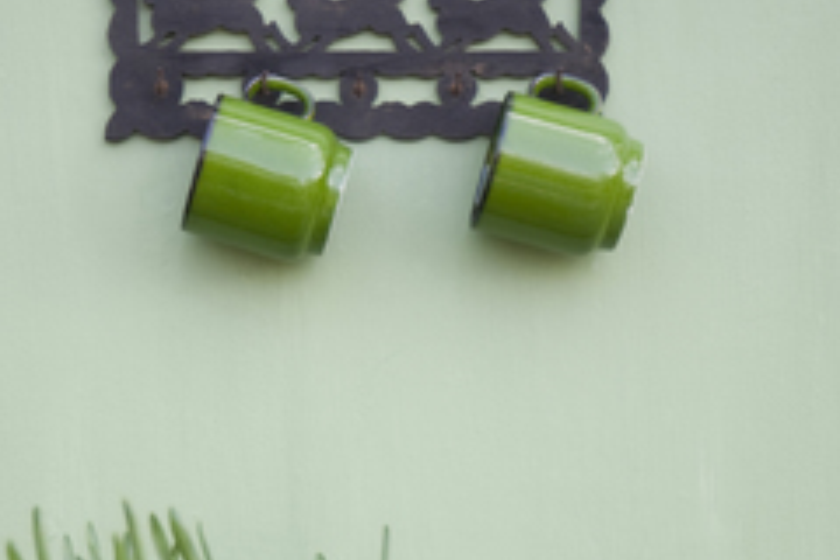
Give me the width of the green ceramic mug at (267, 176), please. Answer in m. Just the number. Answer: 0.08
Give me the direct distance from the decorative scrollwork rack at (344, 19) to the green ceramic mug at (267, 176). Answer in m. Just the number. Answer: 0.14
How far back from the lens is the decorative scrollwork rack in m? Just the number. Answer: 1.36
